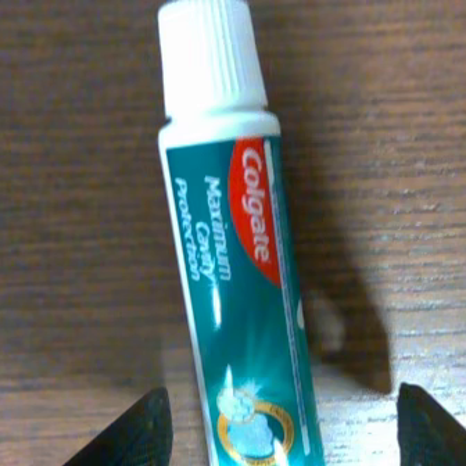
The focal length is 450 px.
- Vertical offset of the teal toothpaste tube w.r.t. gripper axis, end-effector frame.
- up: 3.7 centimeters
